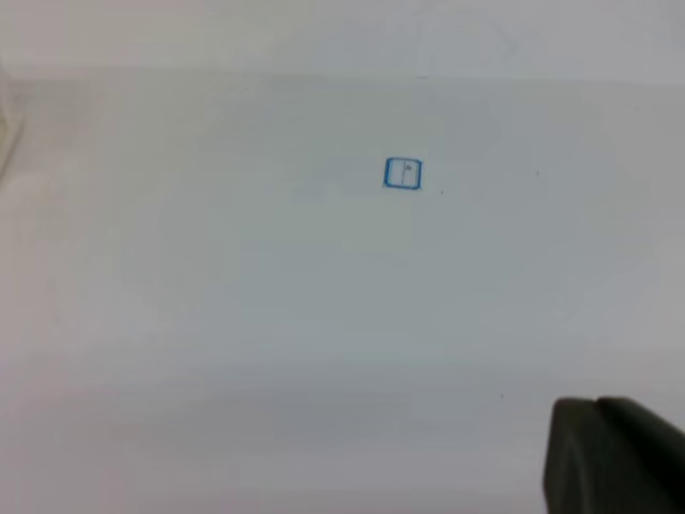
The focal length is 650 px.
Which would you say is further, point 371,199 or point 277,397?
point 371,199

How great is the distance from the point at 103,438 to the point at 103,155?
216 millimetres

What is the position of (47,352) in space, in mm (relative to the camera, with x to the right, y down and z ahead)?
(-132, 36, 306)

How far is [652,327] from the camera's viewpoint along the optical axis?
0.350 metres

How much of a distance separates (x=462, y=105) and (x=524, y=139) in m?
0.060

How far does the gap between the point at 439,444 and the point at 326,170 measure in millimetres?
212

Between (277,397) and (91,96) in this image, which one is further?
(91,96)

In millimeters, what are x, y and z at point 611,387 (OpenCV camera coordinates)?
(136, 54, 319)

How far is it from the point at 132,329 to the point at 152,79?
259 millimetres

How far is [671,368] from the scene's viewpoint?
33.0 cm

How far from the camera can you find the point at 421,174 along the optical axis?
43.9cm

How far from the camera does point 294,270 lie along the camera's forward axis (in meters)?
0.361

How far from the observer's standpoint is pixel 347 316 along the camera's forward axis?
338 mm

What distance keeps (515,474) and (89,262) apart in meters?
0.239

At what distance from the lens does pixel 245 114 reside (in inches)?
18.88

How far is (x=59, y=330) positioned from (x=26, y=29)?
305 millimetres

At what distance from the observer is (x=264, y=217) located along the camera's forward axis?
0.392 m

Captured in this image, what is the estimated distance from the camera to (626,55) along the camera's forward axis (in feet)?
1.750

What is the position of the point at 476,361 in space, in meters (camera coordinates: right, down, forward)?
(0.072, 0.042, 0.323)

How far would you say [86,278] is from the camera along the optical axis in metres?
0.343

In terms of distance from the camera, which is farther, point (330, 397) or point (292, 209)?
point (292, 209)
